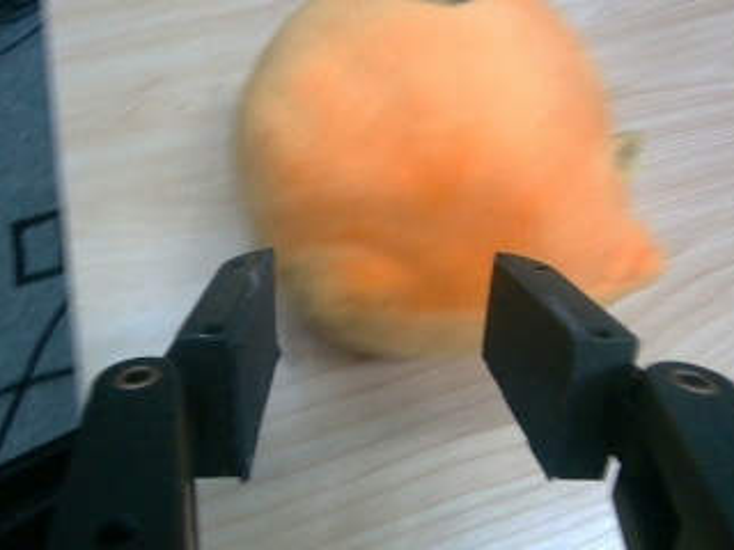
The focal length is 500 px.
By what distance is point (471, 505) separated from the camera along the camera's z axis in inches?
6.97

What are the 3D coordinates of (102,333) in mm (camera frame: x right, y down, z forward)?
(-107, 24, 194)

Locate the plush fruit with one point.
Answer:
(425, 173)

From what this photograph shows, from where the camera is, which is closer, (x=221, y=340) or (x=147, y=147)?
(x=221, y=340)

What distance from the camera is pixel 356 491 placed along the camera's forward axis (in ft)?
0.577

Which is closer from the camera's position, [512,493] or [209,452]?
[209,452]

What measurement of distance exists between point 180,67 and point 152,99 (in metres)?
0.026

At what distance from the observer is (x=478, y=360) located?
200mm

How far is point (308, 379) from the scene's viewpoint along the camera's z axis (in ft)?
0.629

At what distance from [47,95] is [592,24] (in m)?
1.186

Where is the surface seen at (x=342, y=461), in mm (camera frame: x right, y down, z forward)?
(-9, 68, 180)

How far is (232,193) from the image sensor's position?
227 mm

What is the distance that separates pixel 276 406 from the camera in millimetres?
186

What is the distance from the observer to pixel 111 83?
0.829 ft

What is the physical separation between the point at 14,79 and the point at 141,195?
3.900ft

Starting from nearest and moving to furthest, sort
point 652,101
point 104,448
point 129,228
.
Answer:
1. point 104,448
2. point 129,228
3. point 652,101

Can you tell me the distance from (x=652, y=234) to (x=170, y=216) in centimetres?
21.8

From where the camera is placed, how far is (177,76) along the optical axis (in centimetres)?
25.8
